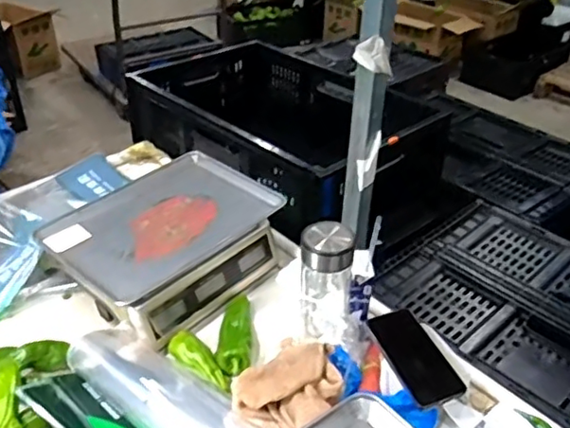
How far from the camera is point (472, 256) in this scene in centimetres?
106.3

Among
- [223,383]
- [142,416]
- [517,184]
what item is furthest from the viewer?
[517,184]

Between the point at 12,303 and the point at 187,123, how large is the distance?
1.618ft

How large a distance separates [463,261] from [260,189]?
1.229 ft

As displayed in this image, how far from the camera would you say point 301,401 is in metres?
0.722

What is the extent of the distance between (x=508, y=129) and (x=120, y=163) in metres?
0.954

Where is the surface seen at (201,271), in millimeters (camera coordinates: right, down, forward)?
(-124, 85, 887)

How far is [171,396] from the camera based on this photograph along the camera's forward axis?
739 millimetres

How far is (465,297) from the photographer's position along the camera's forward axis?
986 millimetres

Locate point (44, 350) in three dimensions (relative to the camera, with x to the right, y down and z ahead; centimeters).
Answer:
(-32.4, 18.5, 81.1)

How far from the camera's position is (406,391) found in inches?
29.08

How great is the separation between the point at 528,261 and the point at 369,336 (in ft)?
1.305

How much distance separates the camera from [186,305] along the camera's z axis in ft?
2.857

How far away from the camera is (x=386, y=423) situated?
0.641 m

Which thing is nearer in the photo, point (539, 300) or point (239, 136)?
point (539, 300)

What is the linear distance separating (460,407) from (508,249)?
15.48 inches

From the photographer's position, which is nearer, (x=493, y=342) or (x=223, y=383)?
(x=223, y=383)

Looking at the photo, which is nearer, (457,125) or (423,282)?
(423,282)

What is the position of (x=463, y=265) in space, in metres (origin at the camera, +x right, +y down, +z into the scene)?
(0.307, 0.089, 1.034)

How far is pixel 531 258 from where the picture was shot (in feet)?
3.506

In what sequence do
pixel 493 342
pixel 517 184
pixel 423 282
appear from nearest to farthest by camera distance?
pixel 493 342, pixel 423 282, pixel 517 184

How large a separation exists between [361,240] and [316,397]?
276 millimetres

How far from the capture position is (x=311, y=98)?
4.782 feet
